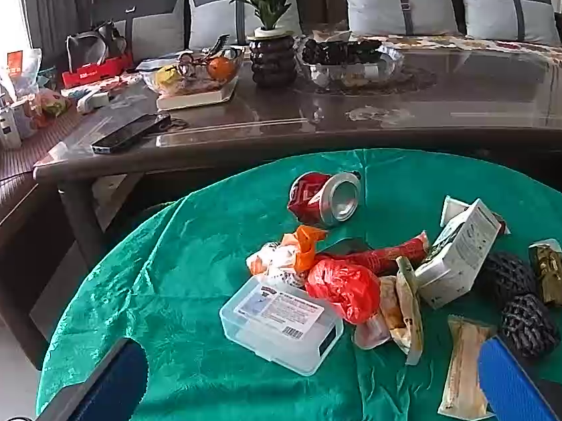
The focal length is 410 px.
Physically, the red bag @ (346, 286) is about 6.0 cm in length.
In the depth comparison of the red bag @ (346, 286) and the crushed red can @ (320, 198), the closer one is the red bag.
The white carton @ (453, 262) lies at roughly 33.5 cm from the camera.
